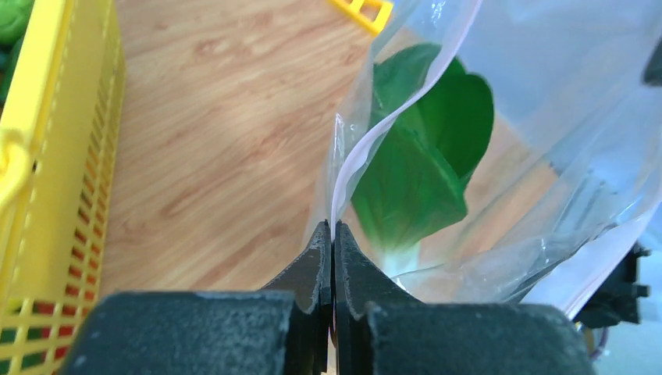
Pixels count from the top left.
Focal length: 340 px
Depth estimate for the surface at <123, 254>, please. 367 millimetres
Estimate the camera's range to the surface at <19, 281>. 183 millimetres
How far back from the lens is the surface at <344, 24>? 615 millimetres
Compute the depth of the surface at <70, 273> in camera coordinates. 273 millimetres
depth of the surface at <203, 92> 475 millimetres
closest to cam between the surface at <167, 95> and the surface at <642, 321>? the surface at <642, 321>
